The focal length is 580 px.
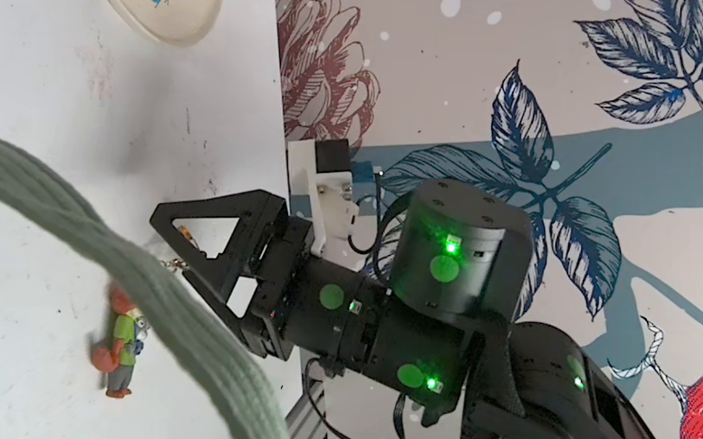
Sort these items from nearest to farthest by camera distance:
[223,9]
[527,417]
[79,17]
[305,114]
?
[527,417], [79,17], [223,9], [305,114]

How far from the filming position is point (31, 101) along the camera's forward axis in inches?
12.63

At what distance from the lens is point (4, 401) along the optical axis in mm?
306

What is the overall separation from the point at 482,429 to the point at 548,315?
1.451ft

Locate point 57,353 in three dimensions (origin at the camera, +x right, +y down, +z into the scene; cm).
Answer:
(-18.3, 7.7, 34.4)

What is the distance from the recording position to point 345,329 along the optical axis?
1.148 ft

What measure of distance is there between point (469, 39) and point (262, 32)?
24.5cm

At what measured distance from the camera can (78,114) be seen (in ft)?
1.18

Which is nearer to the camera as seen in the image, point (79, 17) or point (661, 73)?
point (79, 17)

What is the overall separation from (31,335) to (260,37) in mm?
410

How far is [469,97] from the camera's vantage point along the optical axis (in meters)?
0.71

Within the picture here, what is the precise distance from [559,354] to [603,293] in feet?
1.30

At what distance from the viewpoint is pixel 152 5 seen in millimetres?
426

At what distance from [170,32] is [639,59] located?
19.50 inches

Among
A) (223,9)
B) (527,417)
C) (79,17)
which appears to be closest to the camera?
(527,417)

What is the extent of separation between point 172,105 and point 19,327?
21.6 cm

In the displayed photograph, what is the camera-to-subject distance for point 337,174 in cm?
40.6

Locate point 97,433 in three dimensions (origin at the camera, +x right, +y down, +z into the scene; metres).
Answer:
(-0.173, 0.134, 0.381)

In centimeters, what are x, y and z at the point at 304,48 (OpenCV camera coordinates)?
(-6.6, -21.3, 75.5)

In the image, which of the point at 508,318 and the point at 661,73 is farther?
the point at 661,73

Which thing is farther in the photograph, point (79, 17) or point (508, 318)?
point (79, 17)

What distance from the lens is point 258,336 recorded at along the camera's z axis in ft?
1.11

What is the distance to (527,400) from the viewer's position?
329mm
